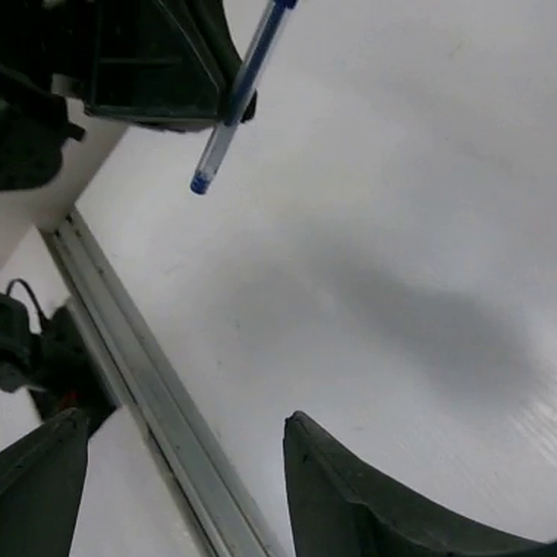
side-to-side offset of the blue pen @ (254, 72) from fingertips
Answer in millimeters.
About 23 millimeters to the right, I think.
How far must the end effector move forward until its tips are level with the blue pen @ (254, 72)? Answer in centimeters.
It's 13.9 centimeters.
